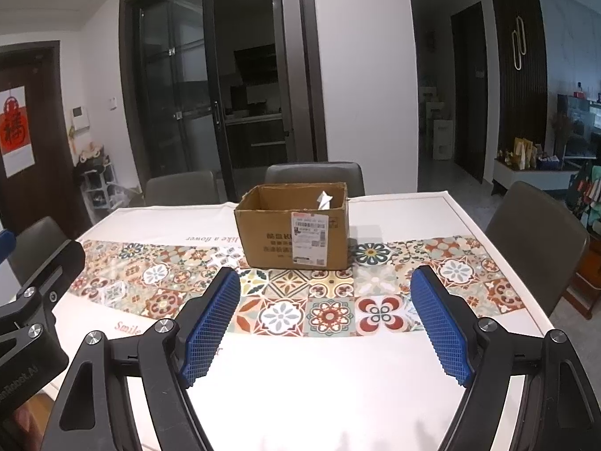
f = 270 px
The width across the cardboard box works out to 234 millimeters.
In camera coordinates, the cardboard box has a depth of 541 millimeters.
